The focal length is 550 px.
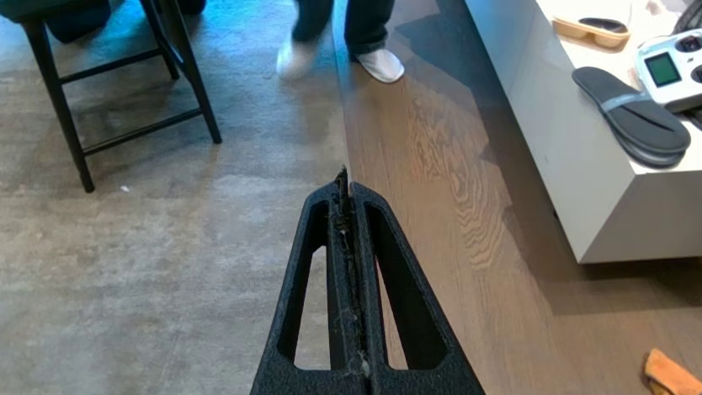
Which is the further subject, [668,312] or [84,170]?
[84,170]

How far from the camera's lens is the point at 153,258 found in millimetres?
1368

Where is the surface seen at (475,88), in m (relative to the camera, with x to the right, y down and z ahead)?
(0.399, -0.353, 1.848)

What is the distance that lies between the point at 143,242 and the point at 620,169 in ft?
3.679

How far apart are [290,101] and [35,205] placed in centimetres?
83.5

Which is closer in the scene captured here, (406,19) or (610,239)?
(610,239)

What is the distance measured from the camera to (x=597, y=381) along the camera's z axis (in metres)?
1.205

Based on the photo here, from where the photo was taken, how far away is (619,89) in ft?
3.798

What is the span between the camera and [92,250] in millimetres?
1376

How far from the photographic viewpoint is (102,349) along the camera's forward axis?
47.10 inches

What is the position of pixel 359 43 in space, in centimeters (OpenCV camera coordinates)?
(2.3, -51.6, 188.0)

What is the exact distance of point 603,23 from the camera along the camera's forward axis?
127.8 centimetres

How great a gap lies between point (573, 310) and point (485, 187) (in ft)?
1.349

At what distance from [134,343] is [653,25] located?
142.7 cm

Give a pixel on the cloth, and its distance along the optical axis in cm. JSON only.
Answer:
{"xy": [678, 394], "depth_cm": 115.3}

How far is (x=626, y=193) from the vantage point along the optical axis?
1.091m

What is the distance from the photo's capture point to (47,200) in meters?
1.477
